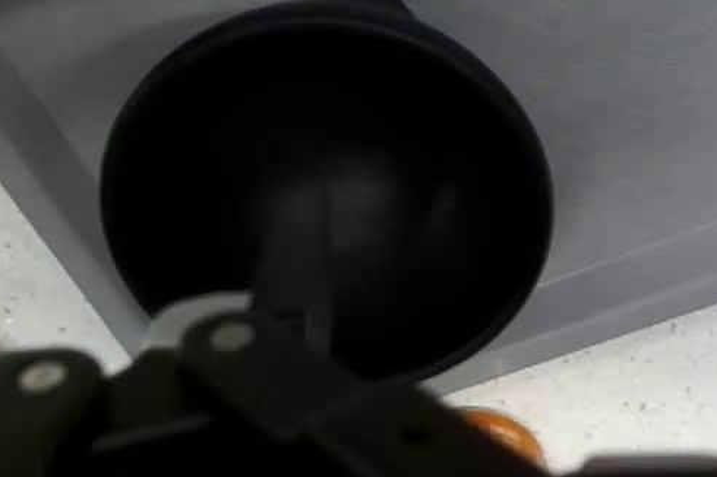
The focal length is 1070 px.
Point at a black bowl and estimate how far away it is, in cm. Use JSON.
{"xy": [321, 133], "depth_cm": 32.9}
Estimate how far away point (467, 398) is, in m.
0.40
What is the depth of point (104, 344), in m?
0.39
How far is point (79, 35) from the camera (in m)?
0.33
